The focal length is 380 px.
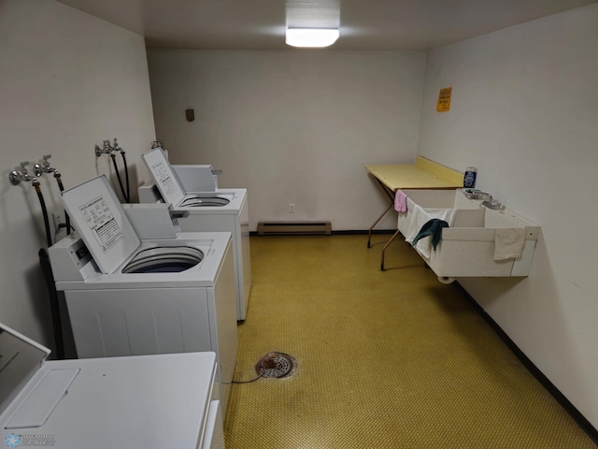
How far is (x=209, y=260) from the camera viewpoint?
169 cm

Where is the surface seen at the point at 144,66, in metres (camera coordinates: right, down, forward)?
(-1.25, -1.27, 3.04)

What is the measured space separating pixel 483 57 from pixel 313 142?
6.27 feet

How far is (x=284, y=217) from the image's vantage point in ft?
14.9

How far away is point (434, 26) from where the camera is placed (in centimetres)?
252

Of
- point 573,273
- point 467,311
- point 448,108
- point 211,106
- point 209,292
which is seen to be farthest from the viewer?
point 211,106

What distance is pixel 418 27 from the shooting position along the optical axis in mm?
2574

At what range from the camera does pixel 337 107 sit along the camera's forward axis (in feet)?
13.6

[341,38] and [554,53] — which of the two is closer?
[554,53]

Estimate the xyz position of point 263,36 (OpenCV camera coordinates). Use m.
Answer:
(-0.29, -1.53, 3.07)

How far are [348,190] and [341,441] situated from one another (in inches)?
119

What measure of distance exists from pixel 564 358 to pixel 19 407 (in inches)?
94.4

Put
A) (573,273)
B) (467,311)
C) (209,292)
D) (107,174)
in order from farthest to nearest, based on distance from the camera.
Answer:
1. (467,311)
2. (107,174)
3. (573,273)
4. (209,292)

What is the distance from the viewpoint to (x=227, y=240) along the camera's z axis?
193 cm

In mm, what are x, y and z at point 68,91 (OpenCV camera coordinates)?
(-1171, -677, 1912)

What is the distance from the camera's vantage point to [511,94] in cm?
248

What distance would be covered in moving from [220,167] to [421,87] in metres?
2.40

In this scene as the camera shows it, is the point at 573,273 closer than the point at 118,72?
Yes

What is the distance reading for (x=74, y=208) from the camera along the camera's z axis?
1.54 m

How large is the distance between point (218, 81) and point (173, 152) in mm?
932

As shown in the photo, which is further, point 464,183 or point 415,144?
point 415,144

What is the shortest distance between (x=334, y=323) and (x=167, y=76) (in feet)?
10.1

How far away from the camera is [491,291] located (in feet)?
8.86
